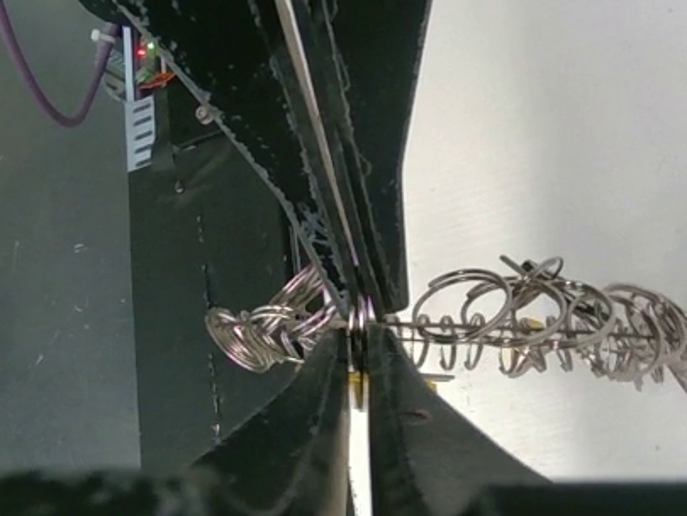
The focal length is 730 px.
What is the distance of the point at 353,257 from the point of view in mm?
138

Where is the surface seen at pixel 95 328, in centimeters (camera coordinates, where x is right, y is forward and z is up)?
(-18.4, 55.0, -5.2)

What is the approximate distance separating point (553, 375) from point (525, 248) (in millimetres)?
73

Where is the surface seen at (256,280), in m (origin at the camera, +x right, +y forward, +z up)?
(-0.058, 0.494, -0.015)

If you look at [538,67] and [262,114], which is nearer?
[262,114]

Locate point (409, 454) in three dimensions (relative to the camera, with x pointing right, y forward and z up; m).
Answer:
(0.008, 0.083, -0.022)

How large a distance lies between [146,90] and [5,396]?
0.263m

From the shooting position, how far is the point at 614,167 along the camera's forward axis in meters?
0.400

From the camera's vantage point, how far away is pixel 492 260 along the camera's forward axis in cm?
42.2

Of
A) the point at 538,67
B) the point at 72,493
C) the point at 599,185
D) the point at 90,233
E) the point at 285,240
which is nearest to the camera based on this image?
the point at 72,493

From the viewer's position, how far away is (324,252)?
13.7 centimetres

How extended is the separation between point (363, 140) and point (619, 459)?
313 millimetres

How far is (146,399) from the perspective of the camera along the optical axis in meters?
0.514

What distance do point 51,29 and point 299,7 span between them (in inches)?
24.09

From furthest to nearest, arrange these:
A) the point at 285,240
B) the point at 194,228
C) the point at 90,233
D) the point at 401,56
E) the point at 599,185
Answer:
the point at 90,233, the point at 194,228, the point at 285,240, the point at 599,185, the point at 401,56

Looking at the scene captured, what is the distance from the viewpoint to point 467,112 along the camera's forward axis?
0.447 metres

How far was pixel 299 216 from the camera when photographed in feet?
0.426

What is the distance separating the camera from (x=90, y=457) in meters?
0.529

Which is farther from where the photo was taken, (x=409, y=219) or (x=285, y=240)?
(x=285, y=240)

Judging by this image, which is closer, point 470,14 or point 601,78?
point 601,78

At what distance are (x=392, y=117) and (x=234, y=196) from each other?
1.332 ft

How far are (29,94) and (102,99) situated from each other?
0.288 ft

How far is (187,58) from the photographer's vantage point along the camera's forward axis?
0.104 metres
